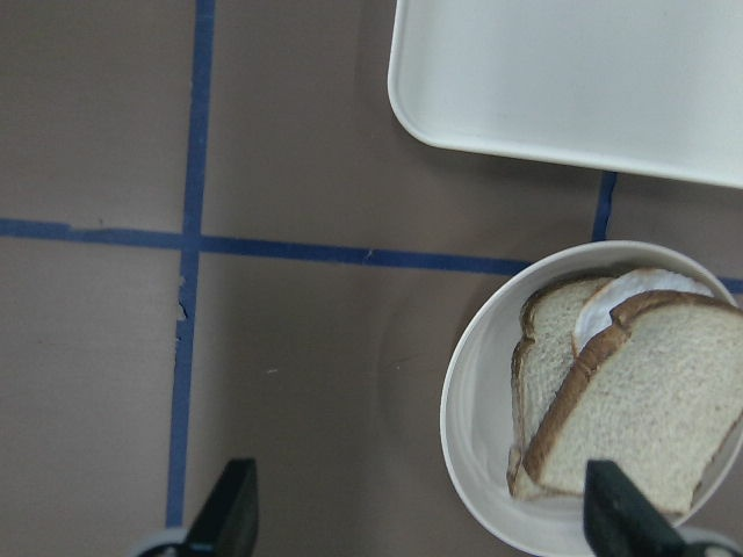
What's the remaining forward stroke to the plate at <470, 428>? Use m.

0.166 m

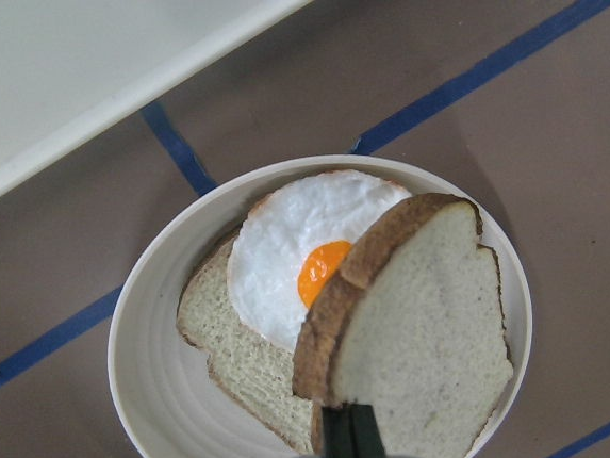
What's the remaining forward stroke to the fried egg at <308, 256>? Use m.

0.054 m

